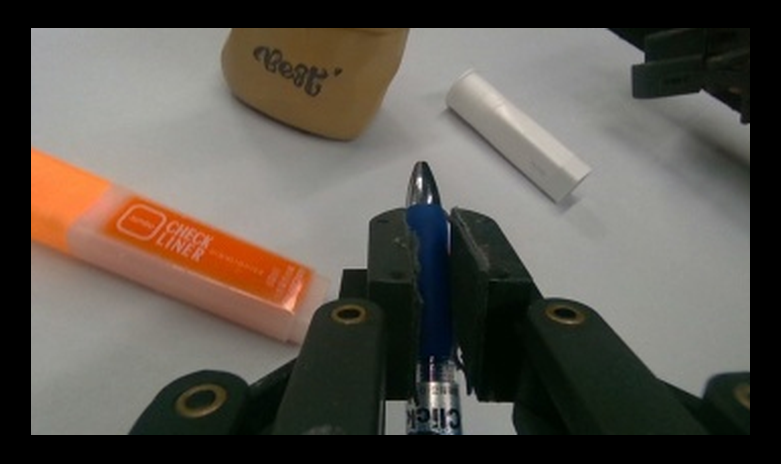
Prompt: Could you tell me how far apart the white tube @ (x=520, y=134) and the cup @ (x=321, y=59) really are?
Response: ~11.6 cm

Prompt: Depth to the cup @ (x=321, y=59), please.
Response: ~18.2 cm

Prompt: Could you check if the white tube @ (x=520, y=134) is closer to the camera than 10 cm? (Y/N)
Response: N

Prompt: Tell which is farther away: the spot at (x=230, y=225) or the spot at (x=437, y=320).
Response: the spot at (x=230, y=225)

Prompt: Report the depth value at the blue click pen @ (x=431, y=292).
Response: ~9.5 cm

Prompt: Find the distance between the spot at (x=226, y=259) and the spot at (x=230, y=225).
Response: ~3.2 cm

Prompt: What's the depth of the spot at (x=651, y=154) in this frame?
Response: ~31.5 cm

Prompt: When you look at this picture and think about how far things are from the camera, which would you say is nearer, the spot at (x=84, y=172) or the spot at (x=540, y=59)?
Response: the spot at (x=84, y=172)

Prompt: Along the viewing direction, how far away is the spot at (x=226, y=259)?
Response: ~14.0 cm

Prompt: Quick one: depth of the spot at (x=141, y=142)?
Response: ~18.2 cm

